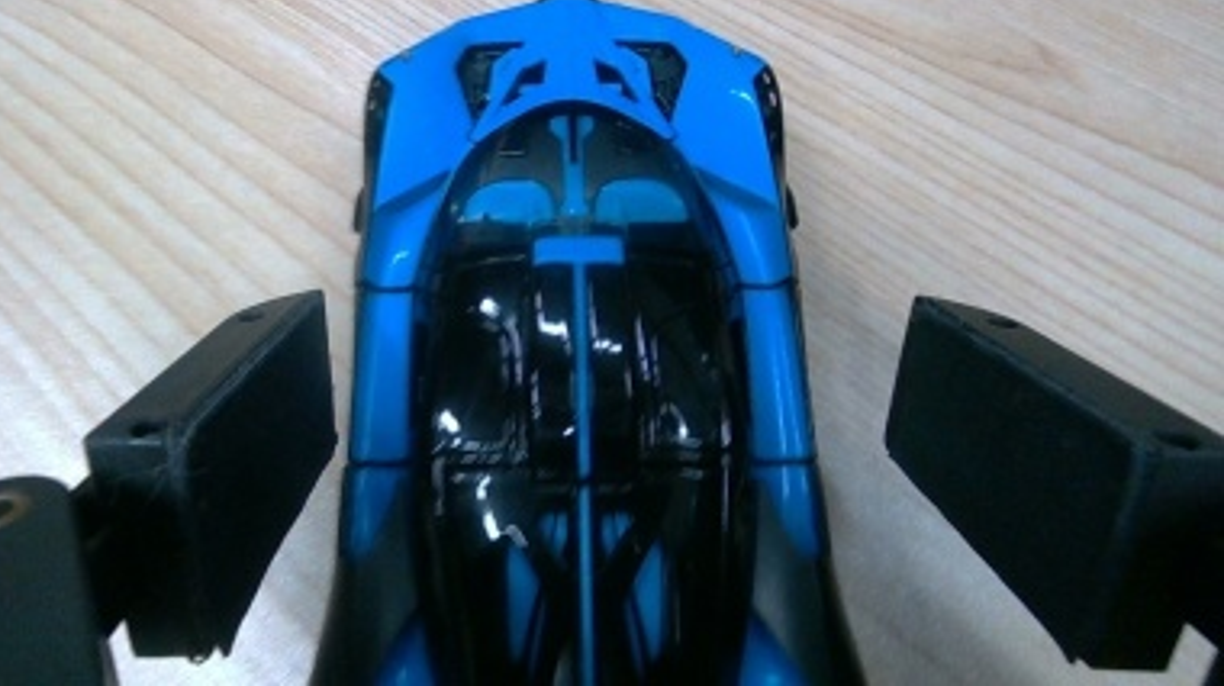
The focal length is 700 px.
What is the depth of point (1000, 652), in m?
0.103
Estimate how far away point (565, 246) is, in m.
0.085
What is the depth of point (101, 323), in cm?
12.6
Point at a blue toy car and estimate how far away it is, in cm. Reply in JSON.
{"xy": [581, 545], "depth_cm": 7.4}
